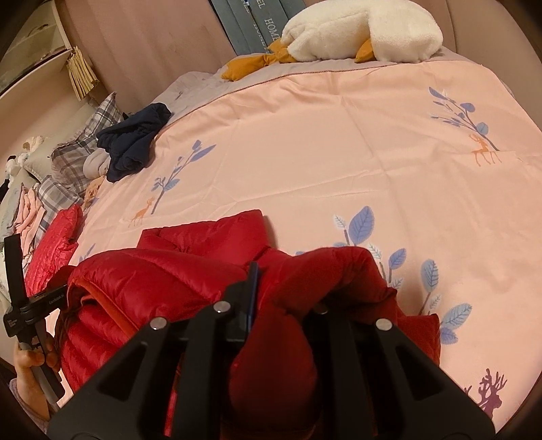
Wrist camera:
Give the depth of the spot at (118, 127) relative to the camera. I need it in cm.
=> 52 cm.
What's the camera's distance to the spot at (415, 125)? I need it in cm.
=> 25 cm.
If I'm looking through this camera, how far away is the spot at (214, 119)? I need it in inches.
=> 19 in.
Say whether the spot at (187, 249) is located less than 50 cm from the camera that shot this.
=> Yes.
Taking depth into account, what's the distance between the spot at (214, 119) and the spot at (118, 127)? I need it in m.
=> 0.39 m.
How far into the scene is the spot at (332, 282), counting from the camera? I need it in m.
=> 0.08 m.
